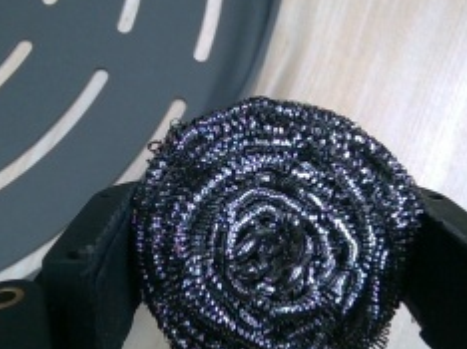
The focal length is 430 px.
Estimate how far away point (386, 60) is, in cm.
21.3
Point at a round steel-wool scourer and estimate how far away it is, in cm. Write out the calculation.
Pixel: (278, 210)
Edge pixels: (135, 210), (402, 277)
Apparent span = √((402 − 135)² + (277 − 210)²) = 275 px
Physical span ≈ 5.4 cm
Distance = focal length × physical span ÷ apparent span = 430 × 5.4 ÷ 275 = 8.4 cm
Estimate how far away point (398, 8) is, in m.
0.22
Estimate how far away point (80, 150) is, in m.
0.20
